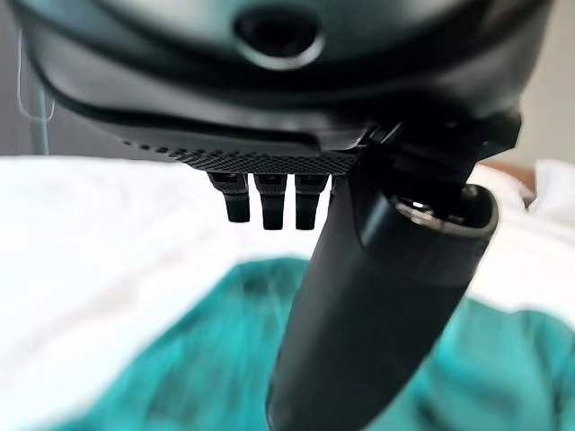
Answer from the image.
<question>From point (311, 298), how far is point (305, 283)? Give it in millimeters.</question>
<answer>5 millimeters.</answer>
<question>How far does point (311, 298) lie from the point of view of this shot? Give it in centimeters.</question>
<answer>7.3 centimeters.</answer>
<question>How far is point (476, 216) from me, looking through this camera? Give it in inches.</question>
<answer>2.6 inches.</answer>
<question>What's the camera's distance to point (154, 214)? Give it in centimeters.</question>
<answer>41.7 centimeters.</answer>
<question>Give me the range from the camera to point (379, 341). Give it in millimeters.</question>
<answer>68 millimeters.</answer>
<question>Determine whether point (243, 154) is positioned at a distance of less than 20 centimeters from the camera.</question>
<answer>Yes.</answer>
